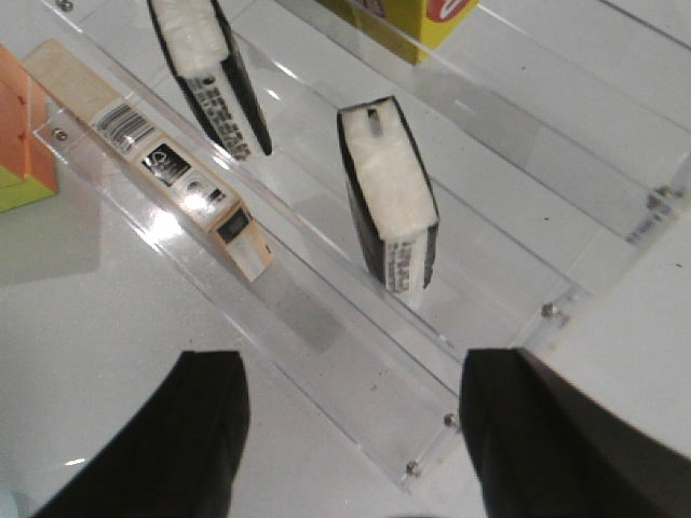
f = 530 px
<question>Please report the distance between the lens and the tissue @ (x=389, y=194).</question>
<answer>roughly 7.1 inches</answer>
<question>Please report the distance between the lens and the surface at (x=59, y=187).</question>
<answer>roughly 14.3 inches</answer>
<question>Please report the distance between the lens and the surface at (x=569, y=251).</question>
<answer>roughly 12.8 inches</answer>
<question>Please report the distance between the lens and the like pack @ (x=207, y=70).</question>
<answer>roughly 8.2 inches</answer>
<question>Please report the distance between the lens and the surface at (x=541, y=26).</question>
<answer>roughly 15.2 inches</answer>
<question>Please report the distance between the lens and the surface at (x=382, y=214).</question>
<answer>roughly 7.0 inches</answer>
